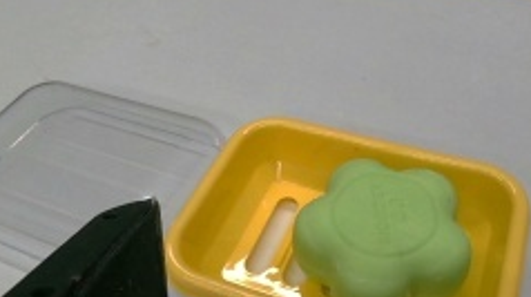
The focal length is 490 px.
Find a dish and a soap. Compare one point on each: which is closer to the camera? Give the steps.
Dish: pixel (219, 177), depth ≈ 20.6 cm
Soap: pixel (384, 242), depth ≈ 16.6 cm
Depths: 16.6 < 20.6
Closer to the camera: soap
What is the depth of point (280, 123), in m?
0.22
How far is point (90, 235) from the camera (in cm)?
8.0
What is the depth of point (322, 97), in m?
0.28
